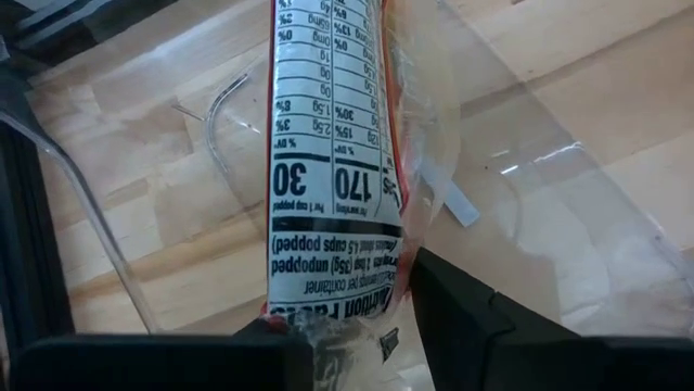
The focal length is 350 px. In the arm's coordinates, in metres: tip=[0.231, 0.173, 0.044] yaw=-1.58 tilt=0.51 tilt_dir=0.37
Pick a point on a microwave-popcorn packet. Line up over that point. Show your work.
Microwave-popcorn packet: pixel (330, 163)
Spot straight below the gripper: (397, 253)
Gap right in the picture ≈ -0.004 m
Gap up in the picture ≈ 0.021 m
Picture right, in the arm's axes = (cos(yaw), sin(yaw)) = (cos(-1.58), sin(-1.58)) = (-0.009, -1.000)
Picture up, in the arm's axes = (-sin(yaw), cos(yaw)) = (1.000, -0.009)
Move = gap right · picture right + gap up · picture up = -0.004 · (-0.009, -1.000) + 0.021 · (1.000, -0.009) = (0.021, 0.004) m
New position = tip + move = (0.231, 0.173) + (0.021, 0.004) = (0.252, 0.177) m
Distance to move = √(0.021² + 0.004²) = 0.021 m
Lined up before the move (within 0.02 m)? 0.021 ≥ 0.02, so no
